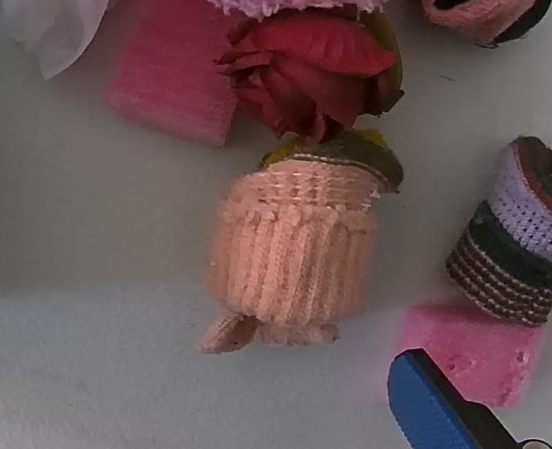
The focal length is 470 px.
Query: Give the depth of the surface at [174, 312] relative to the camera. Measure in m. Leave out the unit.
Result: 0.213
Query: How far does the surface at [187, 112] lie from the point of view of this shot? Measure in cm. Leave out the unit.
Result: 18.1
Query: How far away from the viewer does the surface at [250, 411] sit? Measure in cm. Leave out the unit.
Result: 22.5
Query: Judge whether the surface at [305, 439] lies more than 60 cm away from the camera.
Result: nope
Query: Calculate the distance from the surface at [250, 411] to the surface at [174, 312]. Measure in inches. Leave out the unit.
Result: 2.6
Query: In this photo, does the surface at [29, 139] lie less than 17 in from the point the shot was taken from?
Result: yep
